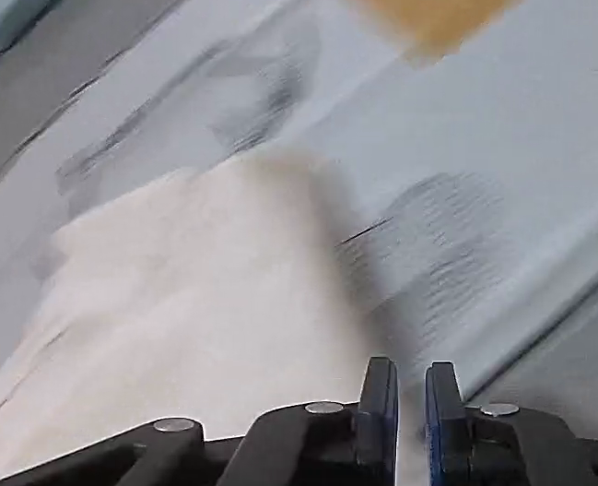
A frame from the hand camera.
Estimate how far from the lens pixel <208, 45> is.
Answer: 0.395 m
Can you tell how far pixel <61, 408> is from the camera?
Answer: 0.318 m
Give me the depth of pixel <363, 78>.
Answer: 0.316 m
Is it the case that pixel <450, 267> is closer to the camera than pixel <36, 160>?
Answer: Yep
